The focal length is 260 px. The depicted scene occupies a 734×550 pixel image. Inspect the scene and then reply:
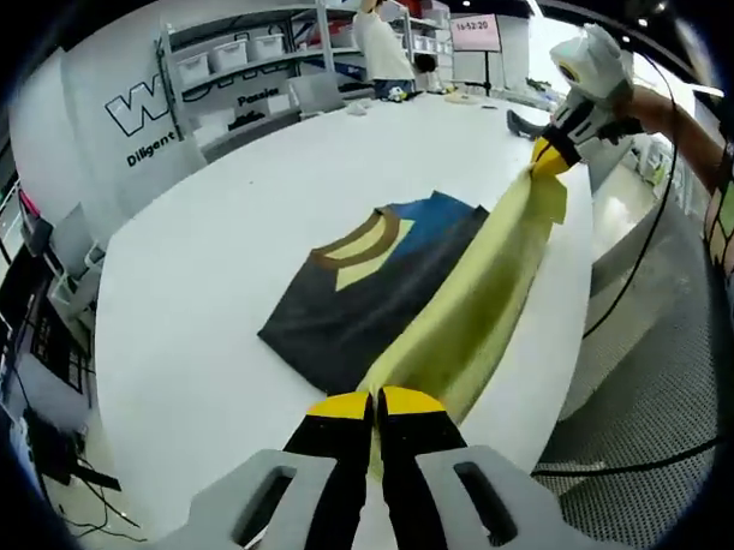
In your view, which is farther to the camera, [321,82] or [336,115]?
[321,82]

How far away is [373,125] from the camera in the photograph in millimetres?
788

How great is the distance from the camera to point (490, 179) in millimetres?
431

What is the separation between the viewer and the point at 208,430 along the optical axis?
176mm

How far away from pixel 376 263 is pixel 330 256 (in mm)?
62

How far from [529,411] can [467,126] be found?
0.866 m

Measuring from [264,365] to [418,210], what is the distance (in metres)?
0.291

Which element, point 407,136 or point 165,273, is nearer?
point 165,273

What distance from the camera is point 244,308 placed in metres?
0.279

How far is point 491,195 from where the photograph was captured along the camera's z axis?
1.278ft

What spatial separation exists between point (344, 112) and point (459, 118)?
0.563m

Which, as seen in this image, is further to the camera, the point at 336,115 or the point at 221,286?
the point at 336,115

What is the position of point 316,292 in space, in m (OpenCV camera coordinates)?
(-0.056, 0.019, 0.277)

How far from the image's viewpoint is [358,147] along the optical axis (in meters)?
0.618

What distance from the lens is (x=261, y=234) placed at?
0.381m

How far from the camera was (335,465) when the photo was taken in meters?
0.054

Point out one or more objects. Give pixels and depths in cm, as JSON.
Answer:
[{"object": "table", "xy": [220, 265], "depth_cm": 34.2}]

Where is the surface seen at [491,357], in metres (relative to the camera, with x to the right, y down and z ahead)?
(0.107, 0.071, 0.192)
